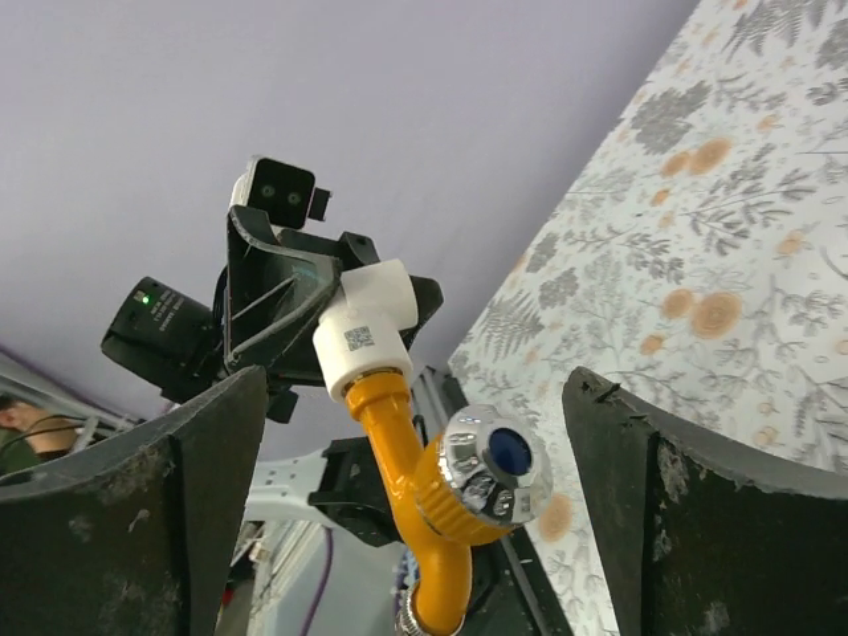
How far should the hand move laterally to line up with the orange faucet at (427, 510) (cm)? 0.3 centimetres right
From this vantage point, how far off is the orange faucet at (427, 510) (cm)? around 15.9 centimetres
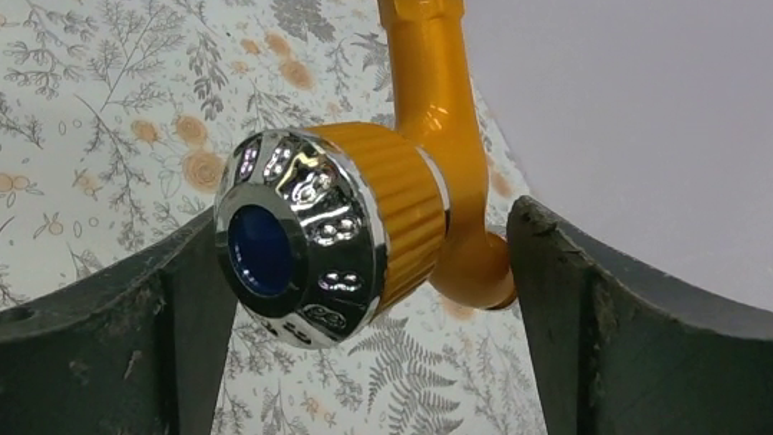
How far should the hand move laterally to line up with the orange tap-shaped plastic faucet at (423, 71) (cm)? 1.1 centimetres right
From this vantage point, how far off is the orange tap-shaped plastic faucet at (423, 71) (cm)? around 13.0 centimetres
